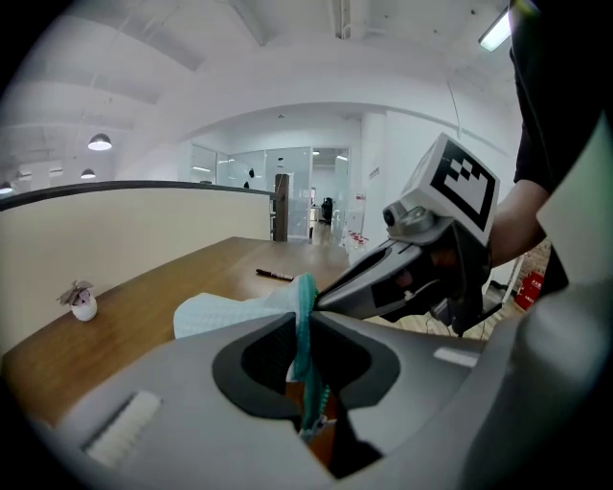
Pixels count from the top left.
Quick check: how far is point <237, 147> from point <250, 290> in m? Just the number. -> 4.55
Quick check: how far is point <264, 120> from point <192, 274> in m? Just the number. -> 4.33
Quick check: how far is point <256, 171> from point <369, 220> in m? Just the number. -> 3.18
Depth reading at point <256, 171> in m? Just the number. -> 3.63
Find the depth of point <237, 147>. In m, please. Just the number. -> 3.45
